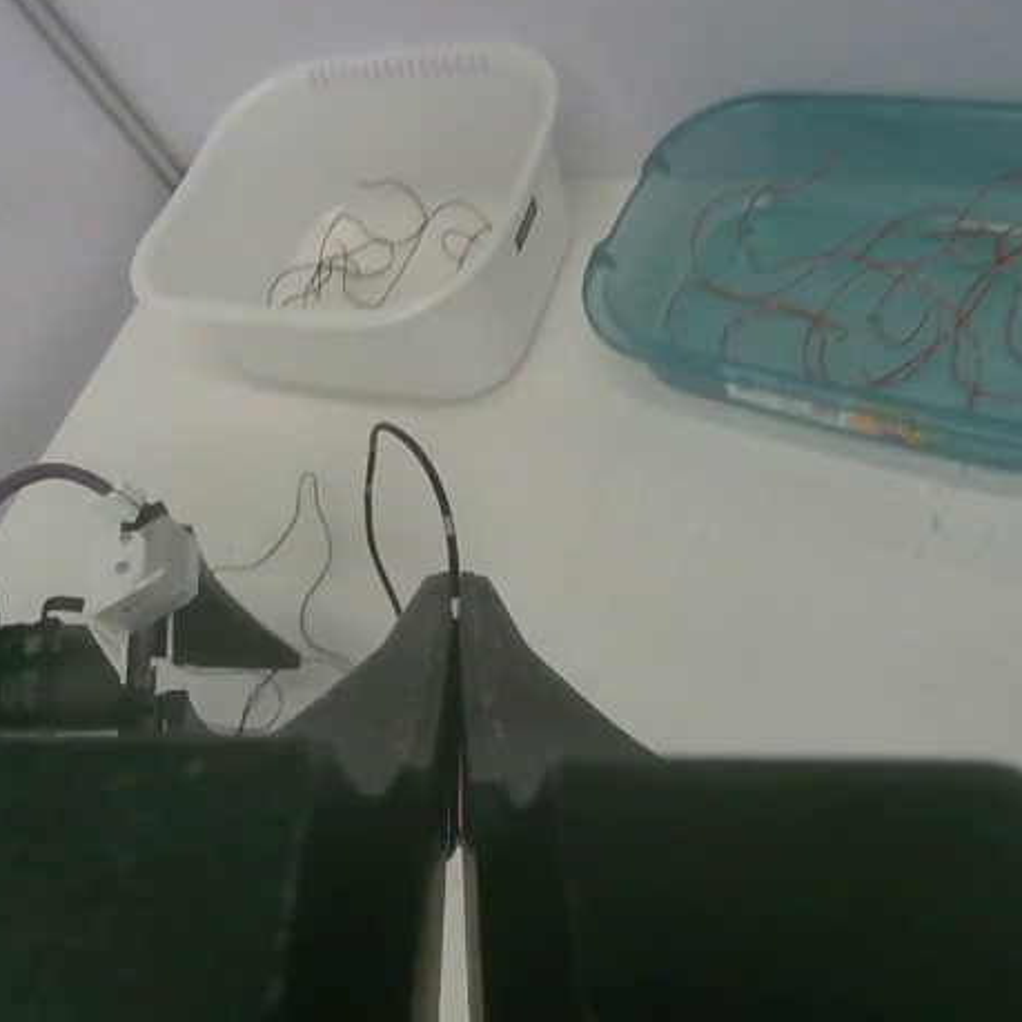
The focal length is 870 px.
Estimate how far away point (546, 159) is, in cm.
65.9
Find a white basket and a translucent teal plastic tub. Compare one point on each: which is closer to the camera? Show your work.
White basket: at (448, 121), depth ~ 76.3 cm
Translucent teal plastic tub: at (905, 270), depth ~ 62.6 cm
Depths: 62.6 < 76.3
Closer: translucent teal plastic tub
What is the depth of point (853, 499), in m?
0.567
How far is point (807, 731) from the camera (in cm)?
51.0
